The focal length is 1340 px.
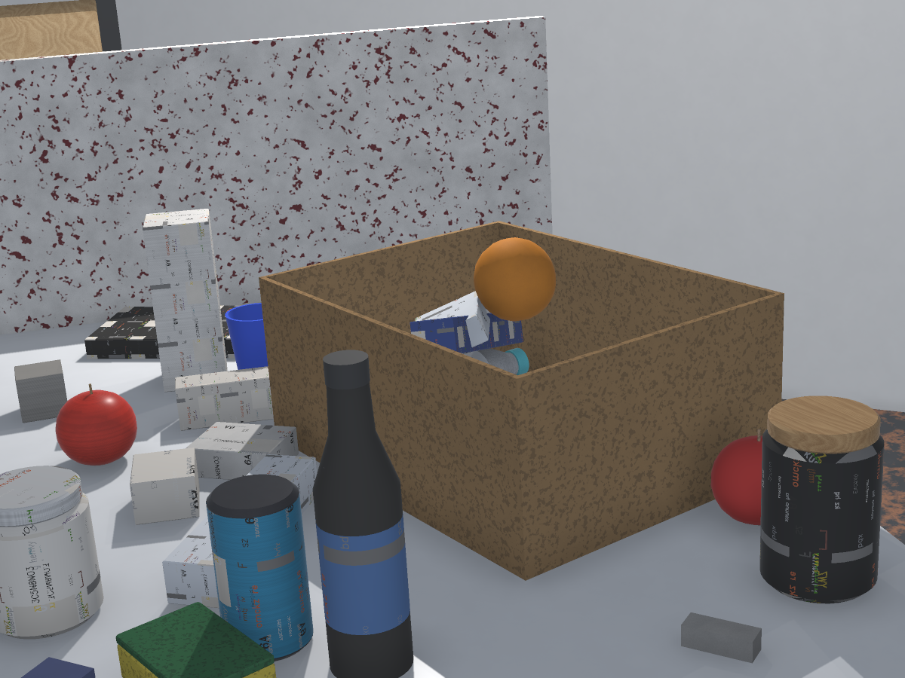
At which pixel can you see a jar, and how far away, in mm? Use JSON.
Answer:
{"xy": [821, 499], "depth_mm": 964}

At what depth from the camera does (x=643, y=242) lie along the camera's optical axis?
381.0 centimetres

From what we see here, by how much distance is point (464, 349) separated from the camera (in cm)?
125.4

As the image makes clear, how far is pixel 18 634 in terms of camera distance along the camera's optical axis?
1.005 metres

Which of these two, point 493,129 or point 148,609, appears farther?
point 493,129

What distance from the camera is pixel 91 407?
1.288 metres

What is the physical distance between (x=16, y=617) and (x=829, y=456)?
61.0 cm

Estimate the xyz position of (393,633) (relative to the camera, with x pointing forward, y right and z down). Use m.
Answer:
(0.922, -0.041, 0.203)

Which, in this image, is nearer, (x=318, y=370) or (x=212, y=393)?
(x=318, y=370)

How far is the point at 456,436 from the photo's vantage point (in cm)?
108.7

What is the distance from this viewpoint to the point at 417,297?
1425 mm

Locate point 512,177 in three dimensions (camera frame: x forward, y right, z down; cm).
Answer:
(186.2, 8.3, -22.5)

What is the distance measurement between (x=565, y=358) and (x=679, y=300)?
197 mm

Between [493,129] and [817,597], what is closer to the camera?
[817,597]

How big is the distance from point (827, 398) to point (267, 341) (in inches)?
22.16

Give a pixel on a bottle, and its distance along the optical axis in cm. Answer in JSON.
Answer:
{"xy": [360, 532], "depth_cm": 89.0}

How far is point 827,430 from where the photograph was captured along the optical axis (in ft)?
3.150

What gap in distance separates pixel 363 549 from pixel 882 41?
286.2 cm

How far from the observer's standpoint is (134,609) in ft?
3.434
